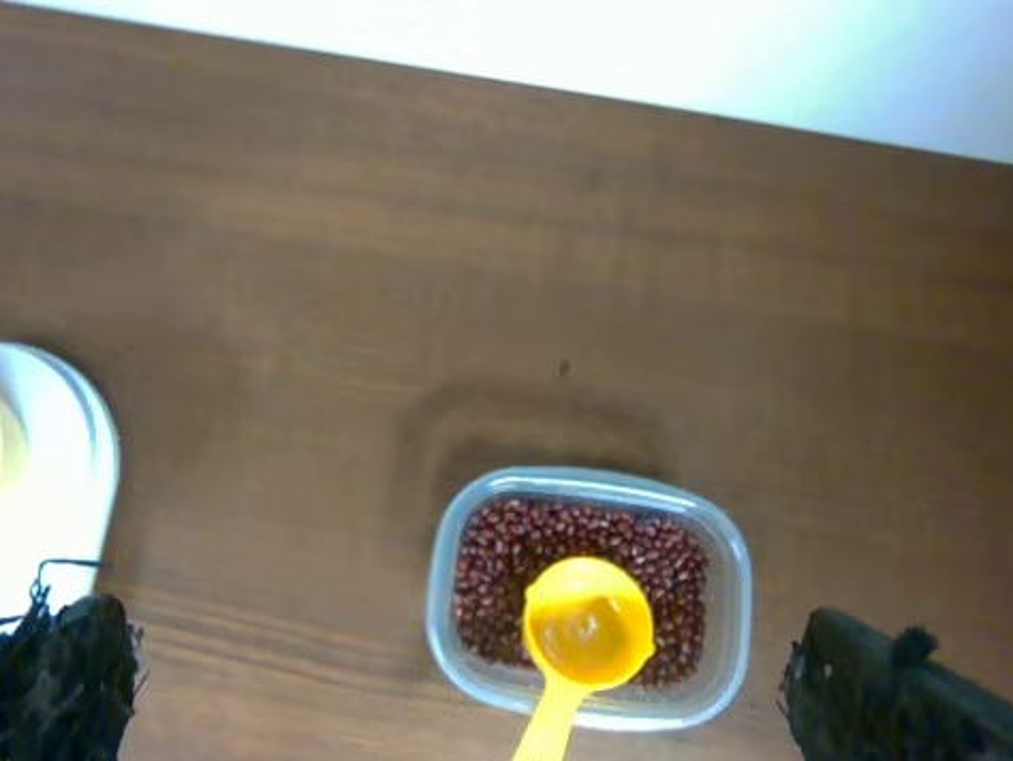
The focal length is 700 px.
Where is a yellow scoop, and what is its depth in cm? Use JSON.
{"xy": [588, 612], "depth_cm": 35.8}
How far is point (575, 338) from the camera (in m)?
0.46
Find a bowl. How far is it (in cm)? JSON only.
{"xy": [631, 708], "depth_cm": 33.6}
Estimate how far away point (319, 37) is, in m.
0.50
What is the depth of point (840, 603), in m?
0.42
